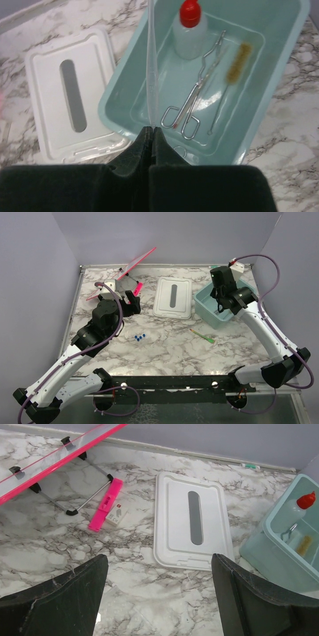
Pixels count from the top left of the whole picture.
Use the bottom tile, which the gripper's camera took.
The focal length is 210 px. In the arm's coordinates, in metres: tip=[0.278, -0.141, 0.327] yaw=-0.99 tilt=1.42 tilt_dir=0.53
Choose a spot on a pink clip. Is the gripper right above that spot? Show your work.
Pink clip: pixel (106, 504)
Where the gripper would land: (116, 620)
Gap right in the image ≈ -0.056 m
Gap up in the image ≈ 0.255 m
Image right, in the arm's axes = (cos(yaw), sin(yaw)) = (cos(-0.99), sin(-0.99)) = (0.549, -0.836)
Image up, in the arm's axes = (-sin(yaw), cos(yaw)) = (0.836, 0.549)
Move = gap right × image right + gap up × image up = -0.056 × (0.549, -0.836) + 0.255 × (0.836, 0.549) = (0.182, 0.187) m
Goal = tip + move = (0.278, -0.141) + (0.182, 0.187) = (0.460, 0.046) m
Distance to move = √(0.182² + 0.187²) = 0.261 m
Lined up (within 0.02 m)? 0.261 ≥ 0.02, so no
